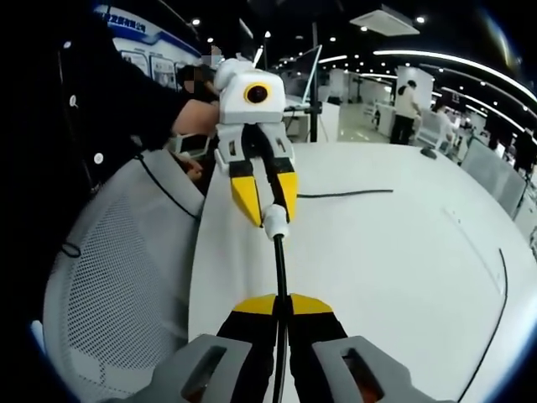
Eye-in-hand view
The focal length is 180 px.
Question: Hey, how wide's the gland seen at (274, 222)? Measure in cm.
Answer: 2.0

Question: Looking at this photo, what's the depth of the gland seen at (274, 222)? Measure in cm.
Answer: 14.6

